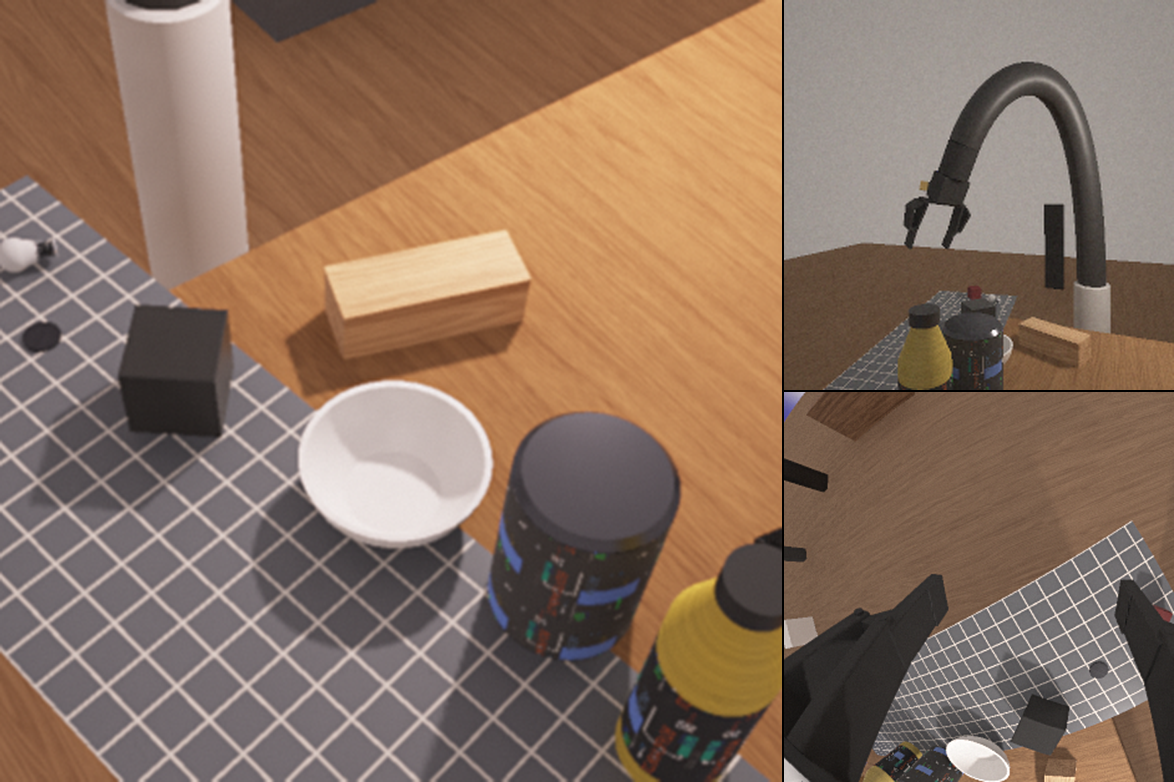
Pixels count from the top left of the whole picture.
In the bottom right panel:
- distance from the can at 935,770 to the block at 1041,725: 21.8 centimetres.
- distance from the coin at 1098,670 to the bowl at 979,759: 25.4 centimetres.
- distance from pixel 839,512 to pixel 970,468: 123.0 centimetres.
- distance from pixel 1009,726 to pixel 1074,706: 10.0 centimetres.
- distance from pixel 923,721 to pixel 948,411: 149.6 centimetres.
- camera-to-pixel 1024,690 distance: 28.3 centimetres.
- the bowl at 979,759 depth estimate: 32.8 centimetres.
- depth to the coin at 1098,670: 23.9 centimetres.
